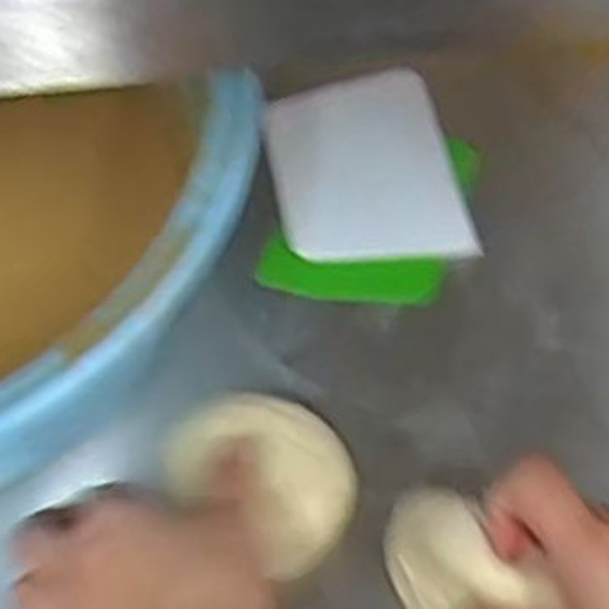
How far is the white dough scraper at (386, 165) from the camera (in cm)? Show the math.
Opposite edges: (268, 106), (481, 254)
True size ≈ 14.4 cm
Size in pixels = √((481 - 268)² + (254 - 106)²) = 259 px
Focal length ≈ 1150 px
Distance from the camera = focal length · true size / size in pixels = 1150 · 14.4 / 259 = 63.9 cm
